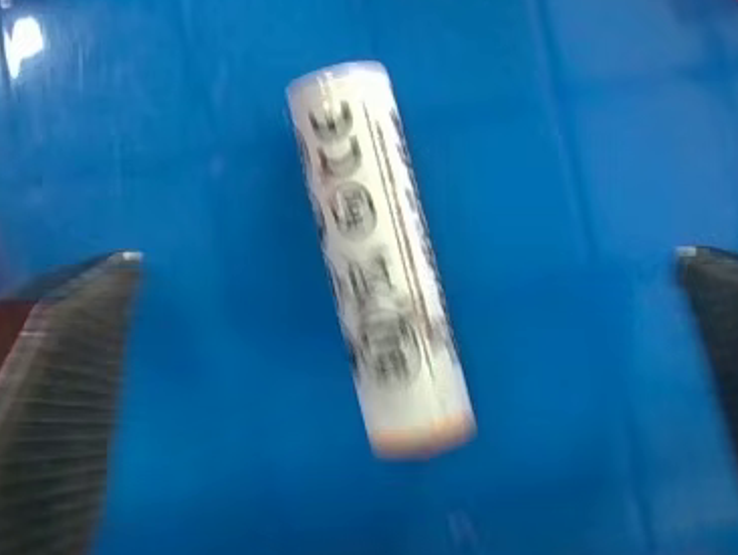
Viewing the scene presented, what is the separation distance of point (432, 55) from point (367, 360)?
52mm

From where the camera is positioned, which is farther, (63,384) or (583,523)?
(583,523)

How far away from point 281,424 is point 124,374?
32mm

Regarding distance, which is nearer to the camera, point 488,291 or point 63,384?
point 63,384

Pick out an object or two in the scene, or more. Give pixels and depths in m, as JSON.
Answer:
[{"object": "battery", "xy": [376, 261], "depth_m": 0.110}]

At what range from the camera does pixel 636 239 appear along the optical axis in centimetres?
13.2

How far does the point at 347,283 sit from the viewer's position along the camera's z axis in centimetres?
11.1

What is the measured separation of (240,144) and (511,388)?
0.057m

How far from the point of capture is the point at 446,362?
0.366 feet

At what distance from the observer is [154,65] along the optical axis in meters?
0.124

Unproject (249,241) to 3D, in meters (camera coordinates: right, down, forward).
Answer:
(-0.019, -0.006, 0.125)

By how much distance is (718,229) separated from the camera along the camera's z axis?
0.133 m

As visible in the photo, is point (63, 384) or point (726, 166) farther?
point (726, 166)

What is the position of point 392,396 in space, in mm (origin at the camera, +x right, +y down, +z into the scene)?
(3, 16, 110)

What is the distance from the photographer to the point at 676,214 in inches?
5.23

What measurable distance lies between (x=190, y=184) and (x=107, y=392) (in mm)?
46

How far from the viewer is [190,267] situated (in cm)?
12.3

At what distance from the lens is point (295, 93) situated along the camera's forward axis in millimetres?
110
